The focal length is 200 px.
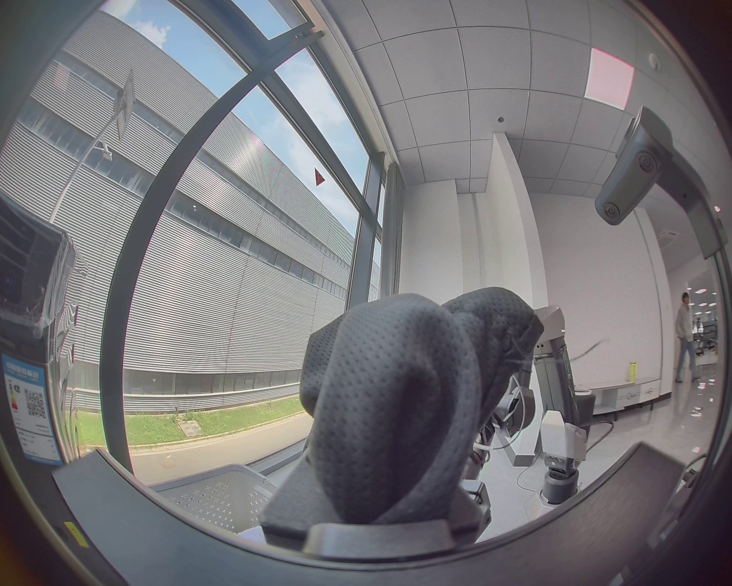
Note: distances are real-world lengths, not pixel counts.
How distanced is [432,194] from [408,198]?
0.308 m

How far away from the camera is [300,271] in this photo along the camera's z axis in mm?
1071

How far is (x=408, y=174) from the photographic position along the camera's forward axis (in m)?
2.286

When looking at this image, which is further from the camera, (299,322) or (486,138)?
(486,138)

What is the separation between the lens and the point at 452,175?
2.159 metres

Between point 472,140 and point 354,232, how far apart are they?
1701 mm

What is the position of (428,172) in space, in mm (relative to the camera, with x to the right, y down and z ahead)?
(803, -1517, 2195)

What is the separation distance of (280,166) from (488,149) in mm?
2232

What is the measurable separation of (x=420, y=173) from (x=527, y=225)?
4.934 ft

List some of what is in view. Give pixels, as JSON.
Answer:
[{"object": "garment", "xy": [403, 404]}]

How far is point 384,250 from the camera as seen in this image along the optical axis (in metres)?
1.913

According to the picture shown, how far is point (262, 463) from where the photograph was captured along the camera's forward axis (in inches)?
26.15

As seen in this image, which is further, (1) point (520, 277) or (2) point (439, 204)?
(2) point (439, 204)

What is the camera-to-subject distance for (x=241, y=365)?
2.409ft

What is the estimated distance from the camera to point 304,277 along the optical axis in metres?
1.094

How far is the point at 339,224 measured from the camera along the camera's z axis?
4.610 ft

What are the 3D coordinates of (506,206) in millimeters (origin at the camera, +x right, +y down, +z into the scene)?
(1380, -846, 1584)

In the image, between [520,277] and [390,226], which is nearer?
[520,277]
